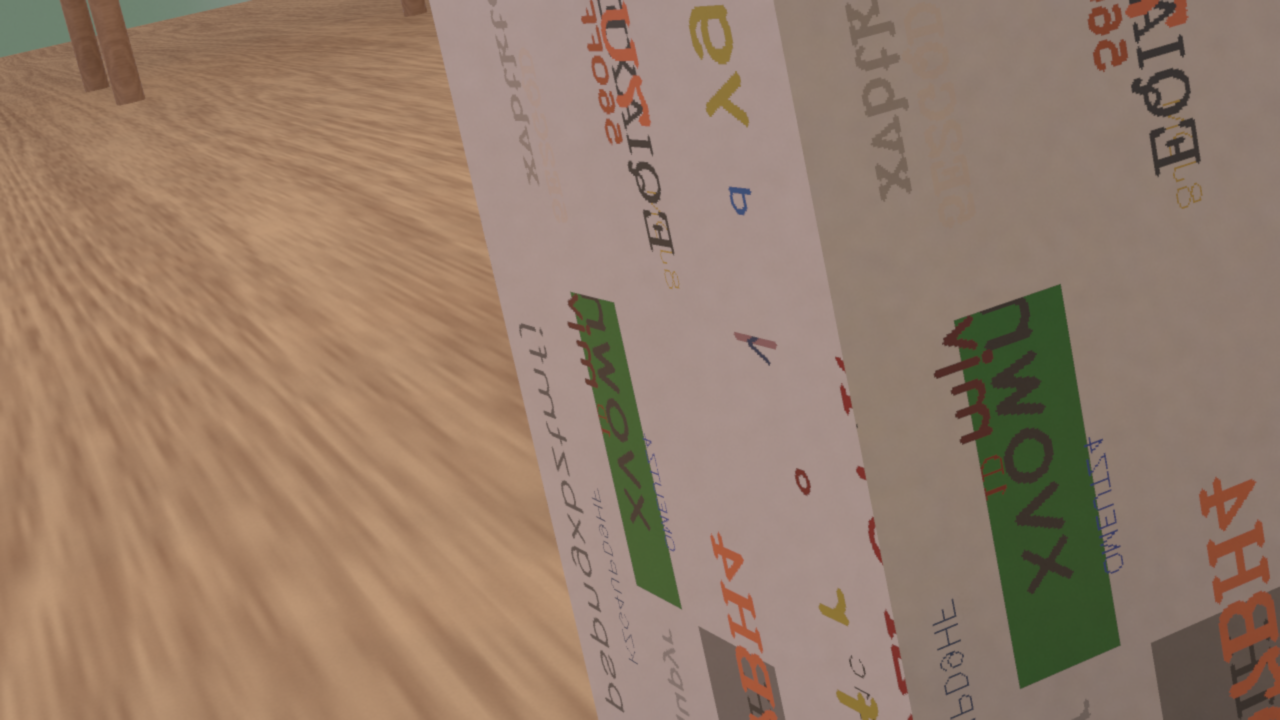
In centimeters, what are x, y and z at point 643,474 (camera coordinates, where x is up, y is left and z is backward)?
(-1.4, 0.0, -24.6)

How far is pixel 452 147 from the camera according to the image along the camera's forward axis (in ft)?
3.32

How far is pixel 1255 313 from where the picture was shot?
0.21 metres

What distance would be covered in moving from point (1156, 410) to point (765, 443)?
41 millimetres

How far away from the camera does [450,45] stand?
0.859ft

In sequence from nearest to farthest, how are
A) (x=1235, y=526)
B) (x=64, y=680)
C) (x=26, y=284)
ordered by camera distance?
1. (x=1235, y=526)
2. (x=64, y=680)
3. (x=26, y=284)

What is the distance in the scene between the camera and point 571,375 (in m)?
0.26

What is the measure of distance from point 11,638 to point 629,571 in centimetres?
17.8

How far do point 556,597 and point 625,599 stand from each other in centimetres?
8.3

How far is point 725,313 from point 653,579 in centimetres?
5.3

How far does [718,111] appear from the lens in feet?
0.65

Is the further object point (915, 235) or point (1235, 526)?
point (1235, 526)

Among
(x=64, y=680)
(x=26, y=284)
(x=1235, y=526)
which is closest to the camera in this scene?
(x=1235, y=526)

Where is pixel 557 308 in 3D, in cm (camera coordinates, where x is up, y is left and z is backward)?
(0.7, 1.1, -25.5)

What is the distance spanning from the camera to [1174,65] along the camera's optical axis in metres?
0.20

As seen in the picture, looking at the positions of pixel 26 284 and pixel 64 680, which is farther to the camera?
pixel 26 284

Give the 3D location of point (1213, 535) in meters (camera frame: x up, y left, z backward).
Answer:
(-0.019, -0.061, -0.214)

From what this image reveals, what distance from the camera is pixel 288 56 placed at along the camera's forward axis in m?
2.10

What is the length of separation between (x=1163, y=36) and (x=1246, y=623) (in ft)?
0.21

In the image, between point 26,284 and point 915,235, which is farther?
point 26,284

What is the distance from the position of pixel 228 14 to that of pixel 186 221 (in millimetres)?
3105

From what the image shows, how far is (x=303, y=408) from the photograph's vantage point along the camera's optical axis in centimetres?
52.4

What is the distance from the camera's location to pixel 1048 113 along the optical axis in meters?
0.20
